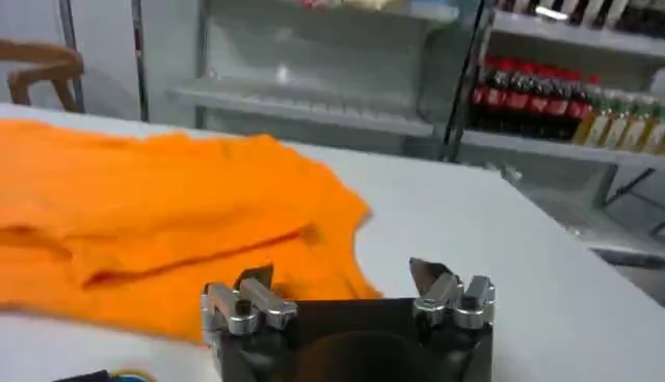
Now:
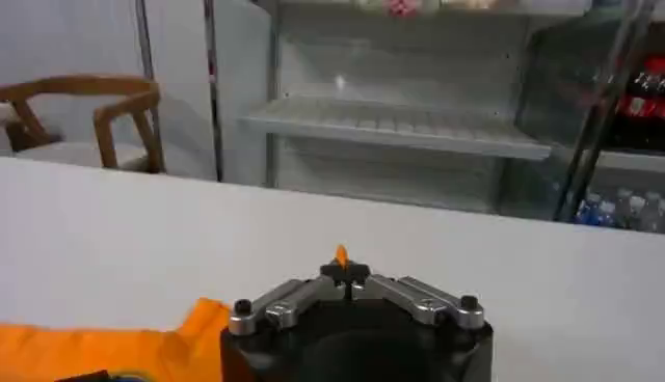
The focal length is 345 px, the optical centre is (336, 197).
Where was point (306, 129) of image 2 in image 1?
[229, 103]
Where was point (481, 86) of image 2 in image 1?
[387, 76]
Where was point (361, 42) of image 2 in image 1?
[283, 29]
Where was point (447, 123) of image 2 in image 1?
[356, 105]
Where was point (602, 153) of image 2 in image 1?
[464, 131]
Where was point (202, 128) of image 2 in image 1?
[129, 103]
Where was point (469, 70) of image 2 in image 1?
[377, 61]
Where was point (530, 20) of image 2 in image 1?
[426, 22]
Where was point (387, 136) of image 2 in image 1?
[301, 112]
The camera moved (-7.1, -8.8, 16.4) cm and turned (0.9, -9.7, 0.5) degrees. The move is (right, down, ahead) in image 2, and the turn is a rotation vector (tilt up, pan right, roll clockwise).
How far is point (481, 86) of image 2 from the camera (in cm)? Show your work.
In image 1: (387, 76)
Lens distortion: small
Corrected for the turn = (387, 76) rotated by (-0.9, 9.7, -0.5) degrees = (447, 77)
Shift in x = 447 − 481 = -34 px
Pixels from centre = 447 − 336 = 111 px
Depth = (focal length × move right − pixels from centre × move ahead) / shift = (345 × (-7.1) − 111 × 16.4) / (-34) = (-2449.5 − 1820.4) / (-34) = -4269.9 / (-34) = 125.6 cm
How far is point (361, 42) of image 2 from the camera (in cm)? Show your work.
In image 1: (283, 29)
Lens distortion: small
Corrected for the turn = (283, 29) rotated by (-0.9, 9.7, -0.5) degrees = (341, 38)
Shift in x = 341 − 361 = -20 px
Pixels from centre = 341 − 336 = 5 px
Depth = (focal length × move right − pixels from centre × move ahead) / shift = (345 × (-7.1) − 5 × 16.4) / (-20) = (-2449.5 − 82) / (-20) = -2531.5 / (-20) = 126.6 cm
